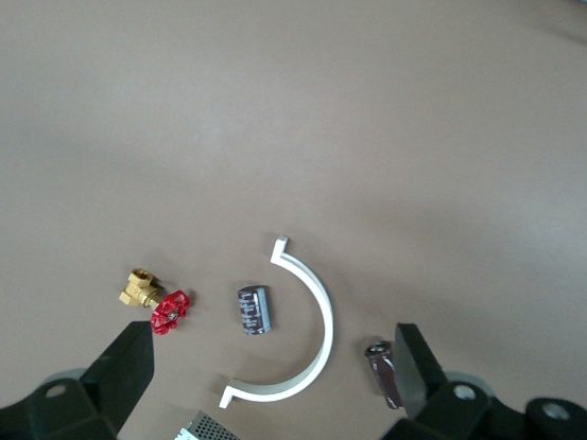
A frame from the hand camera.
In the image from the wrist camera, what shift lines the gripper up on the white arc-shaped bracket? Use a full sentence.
Lining up the fingers on the white arc-shaped bracket means moving them 0.057 meters to the left and 0.180 meters down.
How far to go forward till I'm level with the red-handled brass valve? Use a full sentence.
For the fingertips to be even with the red-handled brass valve, the arm must advance 0.262 meters.
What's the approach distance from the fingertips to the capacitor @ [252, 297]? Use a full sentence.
Along the gripper's pointing direction, the capacitor @ [252, 297] lies ahead of the fingertips by 0.265 meters.
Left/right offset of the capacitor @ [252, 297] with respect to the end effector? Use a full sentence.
Relative to the jaws, the side-to-side position of the capacitor @ [252, 297] is 0.040 meters to the left.
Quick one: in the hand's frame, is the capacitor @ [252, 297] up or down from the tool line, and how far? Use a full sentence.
For the arm to point straight at the capacitor @ [252, 297], its up/down shift in gripper coordinates is 0.075 meters down.
